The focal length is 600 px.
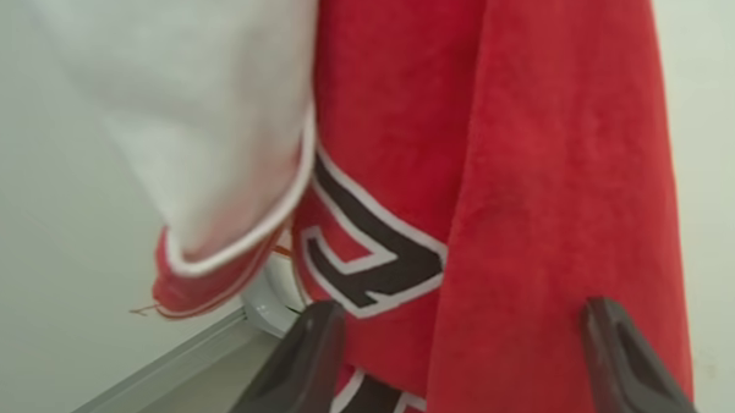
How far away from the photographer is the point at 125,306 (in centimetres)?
80.2

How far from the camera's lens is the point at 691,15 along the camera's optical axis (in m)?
0.435

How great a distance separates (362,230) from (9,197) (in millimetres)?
672

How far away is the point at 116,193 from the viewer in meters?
0.775

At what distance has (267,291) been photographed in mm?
920

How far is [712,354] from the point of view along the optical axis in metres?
0.497

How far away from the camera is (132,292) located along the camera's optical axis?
807 mm

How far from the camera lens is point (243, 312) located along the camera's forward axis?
3.053 feet

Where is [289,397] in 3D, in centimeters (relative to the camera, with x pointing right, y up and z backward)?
(-1.2, -2.8, -9.0)

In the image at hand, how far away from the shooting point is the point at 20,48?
0.669m

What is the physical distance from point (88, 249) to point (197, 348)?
206 millimetres

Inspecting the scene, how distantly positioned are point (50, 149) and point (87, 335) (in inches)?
8.72

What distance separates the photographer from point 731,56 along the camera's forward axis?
16.57 inches

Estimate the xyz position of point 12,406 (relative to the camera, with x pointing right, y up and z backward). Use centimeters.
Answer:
(-39.4, -22.5, -72.3)

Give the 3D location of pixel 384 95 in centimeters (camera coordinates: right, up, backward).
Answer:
(0.4, 1.9, -11.3)
